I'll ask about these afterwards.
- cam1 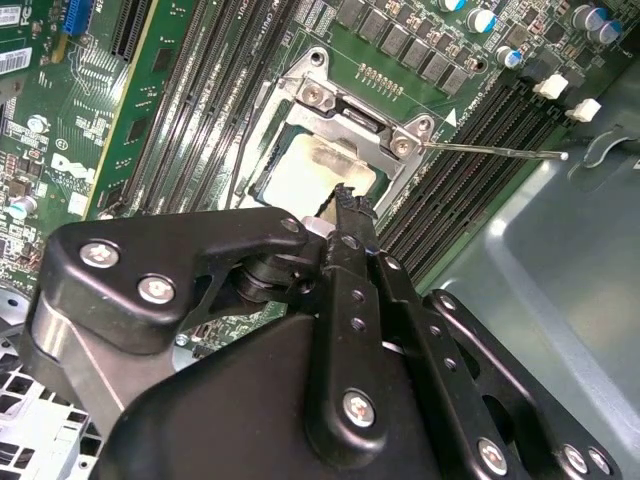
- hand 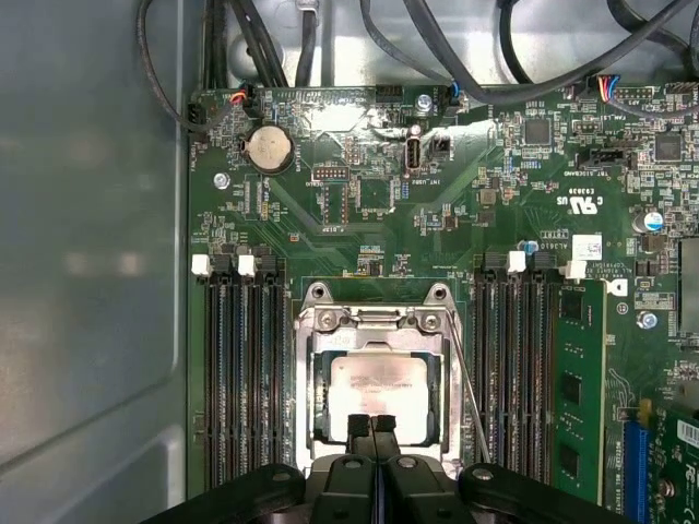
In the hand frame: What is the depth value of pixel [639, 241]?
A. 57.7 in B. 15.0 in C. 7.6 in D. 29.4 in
C.
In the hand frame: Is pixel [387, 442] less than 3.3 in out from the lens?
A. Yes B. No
B.
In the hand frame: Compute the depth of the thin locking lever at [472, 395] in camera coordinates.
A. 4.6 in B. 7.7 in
B.
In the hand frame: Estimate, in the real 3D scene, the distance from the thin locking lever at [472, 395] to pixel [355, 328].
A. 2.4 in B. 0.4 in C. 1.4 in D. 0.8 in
A.
